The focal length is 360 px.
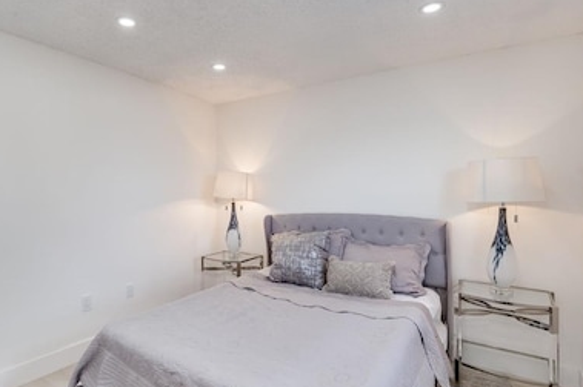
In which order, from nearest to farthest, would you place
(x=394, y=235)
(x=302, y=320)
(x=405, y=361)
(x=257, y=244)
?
(x=405, y=361) → (x=302, y=320) → (x=394, y=235) → (x=257, y=244)

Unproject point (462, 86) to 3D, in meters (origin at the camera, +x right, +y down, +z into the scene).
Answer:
(1.28, -0.84, 3.06)

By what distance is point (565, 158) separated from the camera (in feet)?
9.17

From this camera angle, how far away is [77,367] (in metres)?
1.78

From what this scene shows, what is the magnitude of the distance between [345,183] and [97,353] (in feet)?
8.11

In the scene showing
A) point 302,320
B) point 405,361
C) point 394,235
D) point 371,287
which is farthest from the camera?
point 394,235

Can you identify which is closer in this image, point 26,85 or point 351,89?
point 26,85

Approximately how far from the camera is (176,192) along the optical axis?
11.8 ft

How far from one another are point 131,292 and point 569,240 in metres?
3.43

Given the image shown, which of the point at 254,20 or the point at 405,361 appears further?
the point at 254,20

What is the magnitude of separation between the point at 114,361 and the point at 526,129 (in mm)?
3125

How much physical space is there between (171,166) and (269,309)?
6.47 ft

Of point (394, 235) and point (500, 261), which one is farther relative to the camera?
point (394, 235)

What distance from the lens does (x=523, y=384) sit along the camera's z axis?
9.05ft

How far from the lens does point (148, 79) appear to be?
3.23m

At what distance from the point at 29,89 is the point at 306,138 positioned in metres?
2.43

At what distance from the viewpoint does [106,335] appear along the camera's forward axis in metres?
1.78

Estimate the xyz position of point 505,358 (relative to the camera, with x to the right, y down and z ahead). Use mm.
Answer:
(1521, 1222, 2912)

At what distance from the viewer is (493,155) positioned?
9.75ft

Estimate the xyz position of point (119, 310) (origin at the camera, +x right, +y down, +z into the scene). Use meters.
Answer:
(-1.58, 1.06, 2.99)

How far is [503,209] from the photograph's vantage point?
276 cm

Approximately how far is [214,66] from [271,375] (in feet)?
8.10

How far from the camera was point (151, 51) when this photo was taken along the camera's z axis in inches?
103
